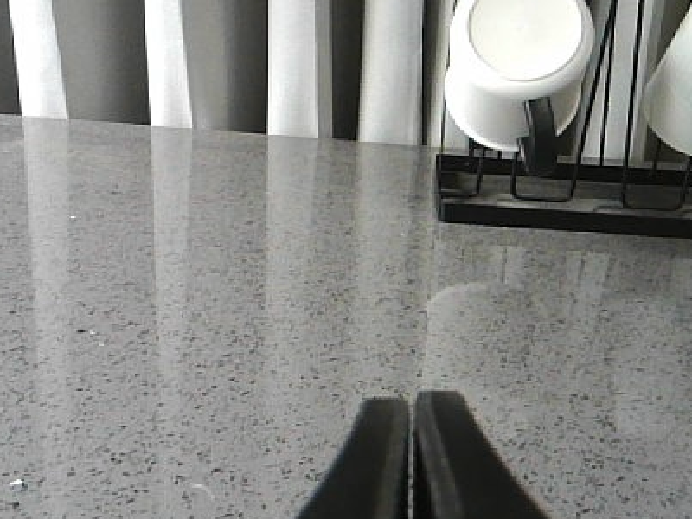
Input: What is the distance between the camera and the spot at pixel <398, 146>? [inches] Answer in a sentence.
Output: The range from the camera to the spot at pixel <398, 146> is 29.7 in.
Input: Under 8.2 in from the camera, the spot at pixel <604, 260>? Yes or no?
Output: no
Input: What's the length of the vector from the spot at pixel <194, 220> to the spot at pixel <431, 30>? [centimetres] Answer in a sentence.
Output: The distance separating the spot at pixel <194, 220> and the spot at pixel <431, 30> is roughly 30.2 cm.
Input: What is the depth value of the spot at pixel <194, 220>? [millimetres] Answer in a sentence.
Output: The spot at pixel <194, 220> appears at a camera distance of 556 mm.
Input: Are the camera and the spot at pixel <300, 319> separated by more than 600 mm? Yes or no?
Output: no
